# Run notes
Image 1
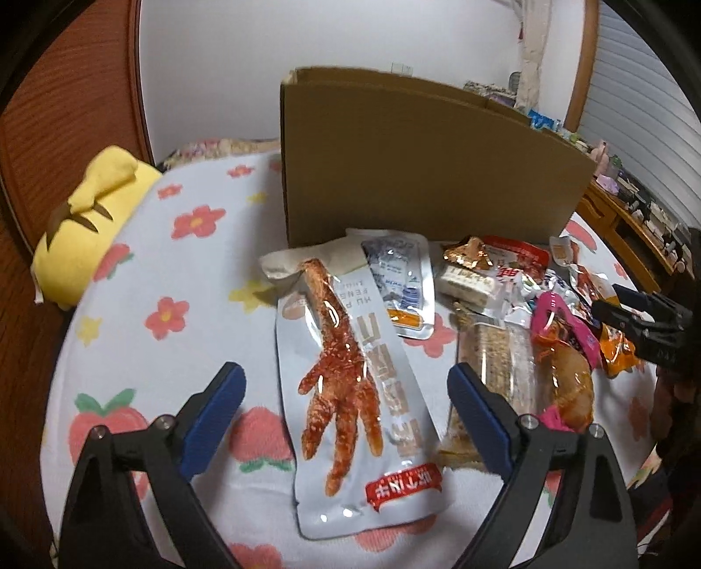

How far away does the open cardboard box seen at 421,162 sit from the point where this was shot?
Approximately 160 millimetres

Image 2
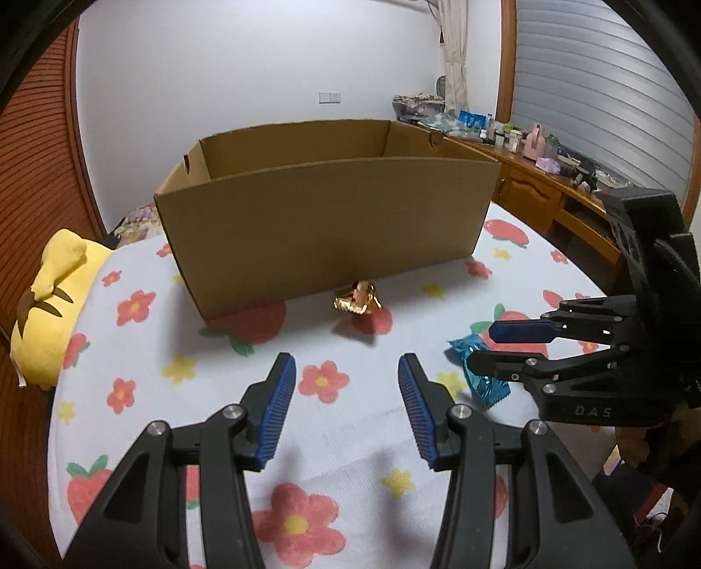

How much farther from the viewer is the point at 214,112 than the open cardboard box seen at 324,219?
Approximately 1204 millimetres

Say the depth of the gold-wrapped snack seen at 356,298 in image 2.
Approximately 209 millimetres

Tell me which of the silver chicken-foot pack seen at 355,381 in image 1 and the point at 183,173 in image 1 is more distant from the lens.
The point at 183,173 in image 1

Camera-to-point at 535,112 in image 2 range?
Approximately 1160 millimetres

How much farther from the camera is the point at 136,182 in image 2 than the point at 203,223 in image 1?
1210 millimetres

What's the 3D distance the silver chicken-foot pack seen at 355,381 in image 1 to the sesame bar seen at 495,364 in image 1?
Approximately 79 millimetres

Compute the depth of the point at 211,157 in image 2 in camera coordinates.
Approximately 314 millimetres

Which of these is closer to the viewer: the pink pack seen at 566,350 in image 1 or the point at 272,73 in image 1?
The pink pack seen at 566,350 in image 1

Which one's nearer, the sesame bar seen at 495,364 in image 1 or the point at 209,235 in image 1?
The sesame bar seen at 495,364 in image 1

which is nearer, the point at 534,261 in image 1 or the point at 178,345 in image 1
The point at 178,345 in image 1

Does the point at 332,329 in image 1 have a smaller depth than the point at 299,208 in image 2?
Yes

